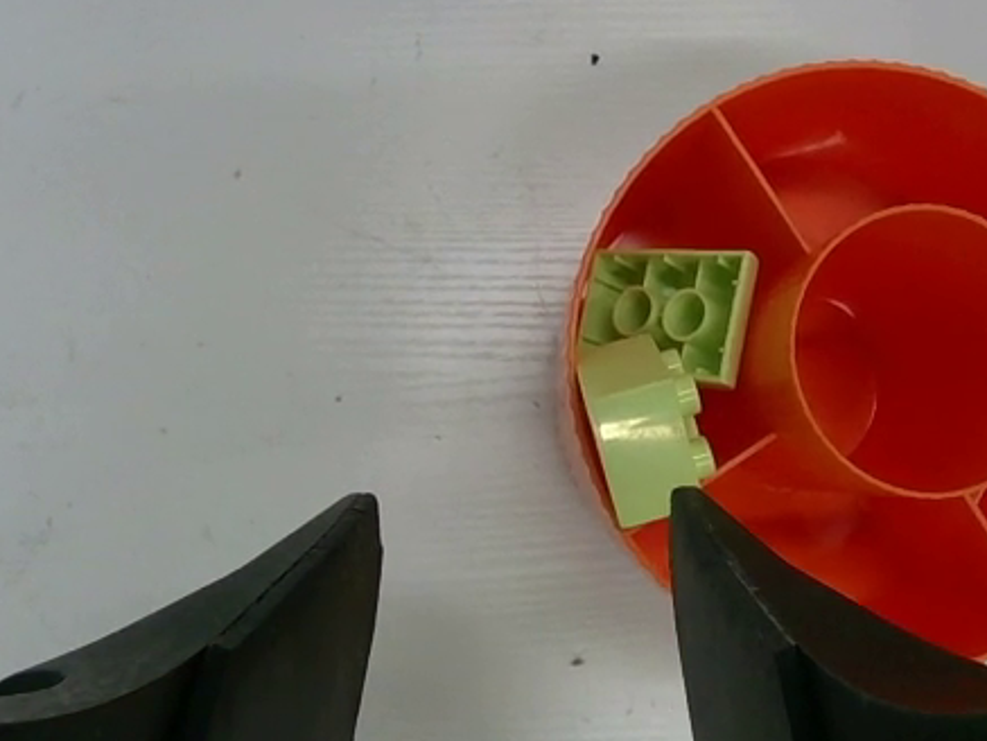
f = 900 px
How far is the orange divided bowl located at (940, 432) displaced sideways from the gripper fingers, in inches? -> Right 4.3 inches.
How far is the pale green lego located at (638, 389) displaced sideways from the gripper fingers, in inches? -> Right 0.9 inches.
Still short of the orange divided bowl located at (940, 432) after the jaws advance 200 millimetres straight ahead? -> No.
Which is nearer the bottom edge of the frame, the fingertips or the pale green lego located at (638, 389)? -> The fingertips.
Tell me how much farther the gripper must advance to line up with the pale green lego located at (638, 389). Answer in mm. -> 41 millimetres.
